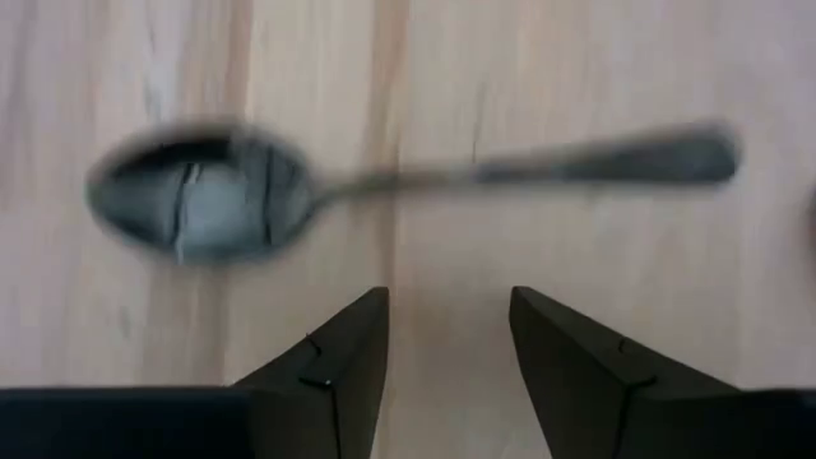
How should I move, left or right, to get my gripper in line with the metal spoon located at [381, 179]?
Left, that's it.
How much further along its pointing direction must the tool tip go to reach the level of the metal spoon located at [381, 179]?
17mm more.
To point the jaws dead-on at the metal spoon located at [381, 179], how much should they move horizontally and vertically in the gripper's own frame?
Shift 18mm left and 29mm up.
